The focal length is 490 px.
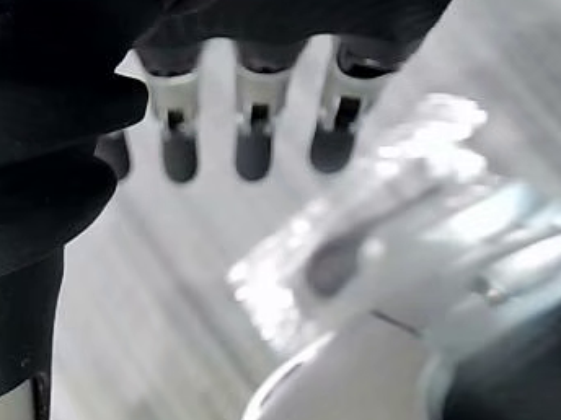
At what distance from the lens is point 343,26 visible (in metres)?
0.124

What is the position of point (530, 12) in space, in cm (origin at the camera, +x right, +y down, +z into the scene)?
(26.8, -21.7, 61.7)

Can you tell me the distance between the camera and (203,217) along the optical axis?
2.011 ft

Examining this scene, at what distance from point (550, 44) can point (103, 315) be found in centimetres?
59.8

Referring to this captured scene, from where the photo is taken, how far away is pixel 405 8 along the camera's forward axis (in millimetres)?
119

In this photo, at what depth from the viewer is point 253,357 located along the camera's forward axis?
58.5cm

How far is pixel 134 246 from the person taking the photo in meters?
0.611

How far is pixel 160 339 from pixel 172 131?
0.471 meters

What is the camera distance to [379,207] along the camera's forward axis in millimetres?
594

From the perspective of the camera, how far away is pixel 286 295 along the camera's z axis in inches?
23.13

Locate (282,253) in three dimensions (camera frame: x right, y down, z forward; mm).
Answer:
(1, 52, 592)

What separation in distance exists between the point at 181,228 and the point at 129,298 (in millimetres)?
112

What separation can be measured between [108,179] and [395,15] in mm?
81

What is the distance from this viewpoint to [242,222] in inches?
23.99

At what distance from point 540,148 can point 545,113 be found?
1.55 inches

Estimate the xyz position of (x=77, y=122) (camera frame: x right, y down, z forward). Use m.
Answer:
(-0.025, -0.011, 0.057)

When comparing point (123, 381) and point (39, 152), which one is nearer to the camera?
point (39, 152)

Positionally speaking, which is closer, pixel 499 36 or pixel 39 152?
pixel 39 152

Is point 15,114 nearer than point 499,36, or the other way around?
point 15,114

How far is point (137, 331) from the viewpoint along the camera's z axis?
59.9 cm

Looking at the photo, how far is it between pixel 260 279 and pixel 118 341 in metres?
0.198
